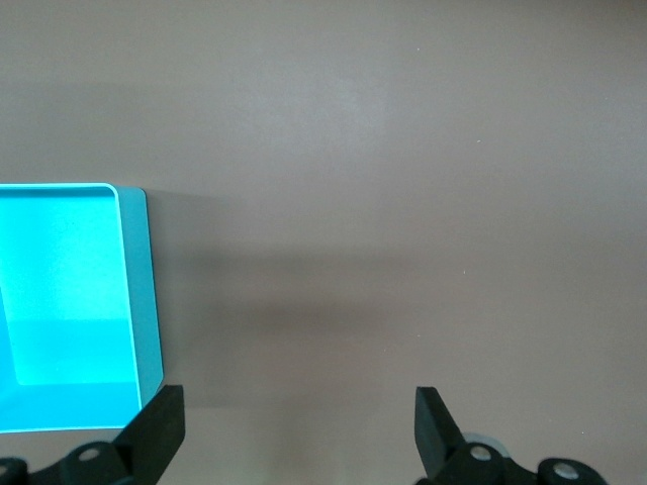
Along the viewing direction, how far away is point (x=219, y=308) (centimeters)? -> 59.7 centimeters
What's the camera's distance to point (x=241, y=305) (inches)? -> 23.5 inches
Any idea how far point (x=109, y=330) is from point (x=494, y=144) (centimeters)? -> 63.6 centimeters
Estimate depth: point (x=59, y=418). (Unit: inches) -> 21.4 inches
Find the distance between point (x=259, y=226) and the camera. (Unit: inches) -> 22.4 inches
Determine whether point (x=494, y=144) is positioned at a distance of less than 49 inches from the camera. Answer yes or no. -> yes
